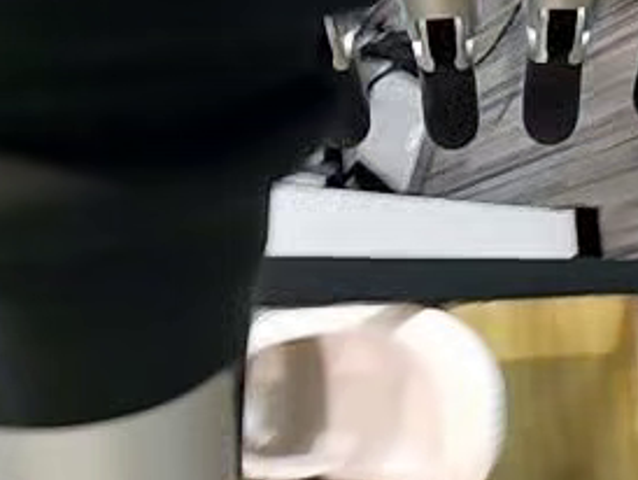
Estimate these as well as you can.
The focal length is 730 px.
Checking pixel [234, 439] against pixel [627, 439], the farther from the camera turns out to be pixel [627, 439].
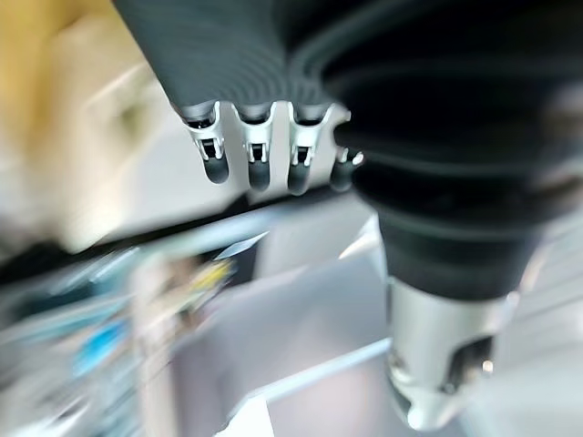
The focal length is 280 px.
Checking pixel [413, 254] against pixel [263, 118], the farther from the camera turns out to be pixel [263, 118].
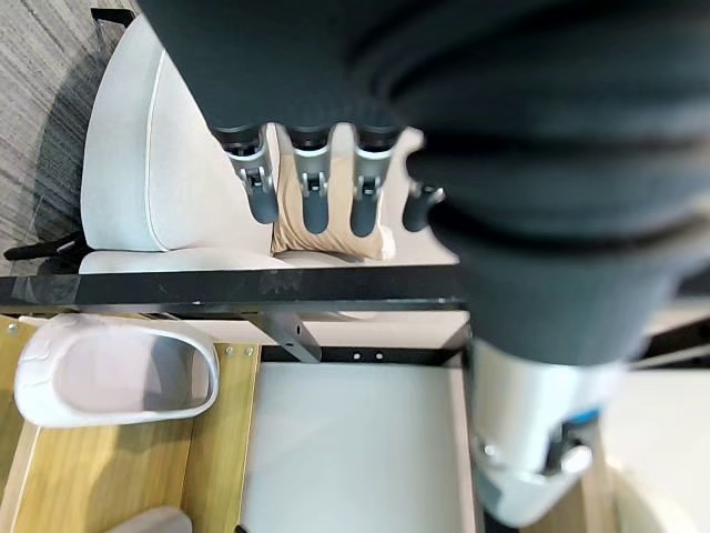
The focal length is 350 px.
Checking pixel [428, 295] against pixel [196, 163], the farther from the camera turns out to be pixel [196, 163].
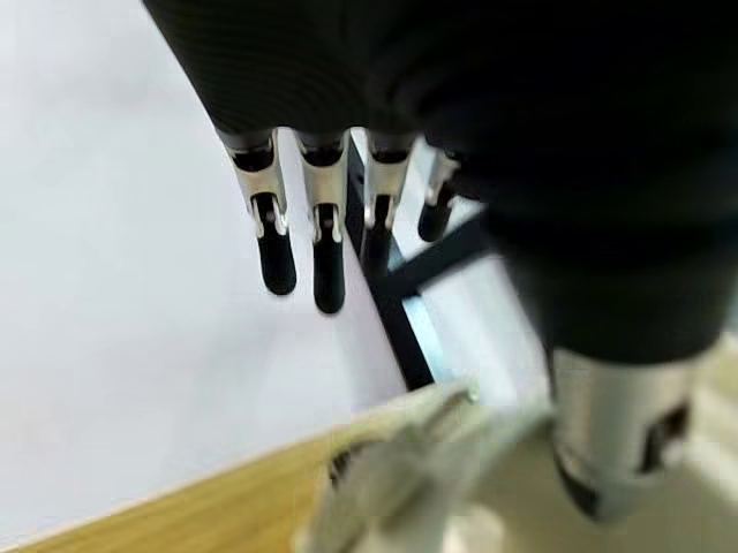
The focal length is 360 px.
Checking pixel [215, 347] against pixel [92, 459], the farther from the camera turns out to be pixel [215, 347].
